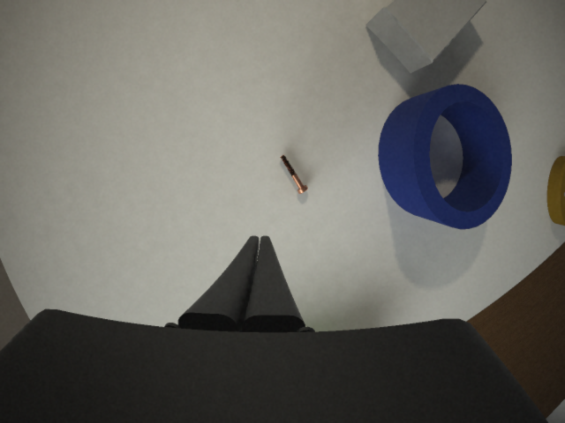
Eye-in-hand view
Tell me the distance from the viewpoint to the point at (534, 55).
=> I'd estimate 21.3 centimetres.
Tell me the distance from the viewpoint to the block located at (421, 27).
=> I'd estimate 15.9 centimetres.
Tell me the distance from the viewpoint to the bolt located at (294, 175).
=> I'd estimate 19.1 centimetres.
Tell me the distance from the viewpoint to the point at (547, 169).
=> I'd estimate 23.8 centimetres.
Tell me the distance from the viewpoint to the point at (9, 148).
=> I'd estimate 15.8 centimetres.
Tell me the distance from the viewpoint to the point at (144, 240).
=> I'd estimate 18.9 centimetres.
